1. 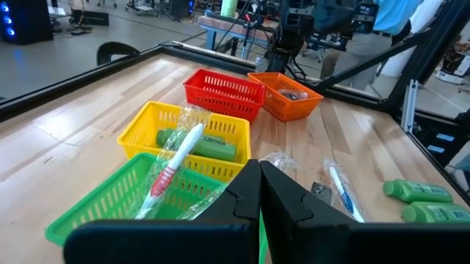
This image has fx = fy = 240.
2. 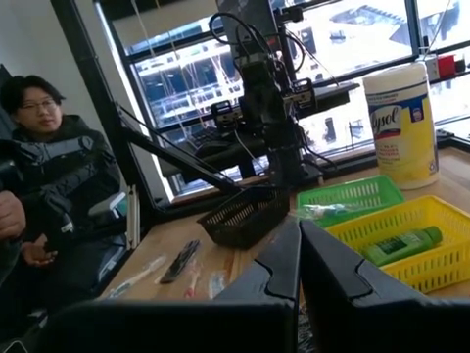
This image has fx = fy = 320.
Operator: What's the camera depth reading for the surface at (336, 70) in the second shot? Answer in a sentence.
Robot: The camera is 326.1 cm from the surface at (336, 70) in the second shot.
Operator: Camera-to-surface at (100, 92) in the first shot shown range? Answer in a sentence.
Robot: It's roughly 46.6 cm from the lens.
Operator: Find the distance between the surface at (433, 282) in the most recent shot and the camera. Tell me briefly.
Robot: About 29.8 cm.
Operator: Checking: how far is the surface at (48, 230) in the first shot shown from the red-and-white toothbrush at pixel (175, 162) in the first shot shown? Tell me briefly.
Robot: Approximately 10.7 cm.
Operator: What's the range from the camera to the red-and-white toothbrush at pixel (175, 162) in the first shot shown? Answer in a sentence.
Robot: That's 23.5 cm.
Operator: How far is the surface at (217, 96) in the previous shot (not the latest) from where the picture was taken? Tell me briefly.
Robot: 43.8 cm from the camera.
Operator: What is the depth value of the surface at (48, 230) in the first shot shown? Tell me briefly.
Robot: Roughly 16.6 cm from the viewpoint.
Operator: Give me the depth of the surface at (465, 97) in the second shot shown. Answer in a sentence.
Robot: The depth is 291.7 cm.
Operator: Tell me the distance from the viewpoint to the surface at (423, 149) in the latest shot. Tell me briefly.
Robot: 50.4 cm, roughly.
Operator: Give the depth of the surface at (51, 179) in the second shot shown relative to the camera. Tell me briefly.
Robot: Close to 85.0 cm.
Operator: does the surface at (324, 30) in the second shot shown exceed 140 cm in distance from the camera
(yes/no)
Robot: Yes.
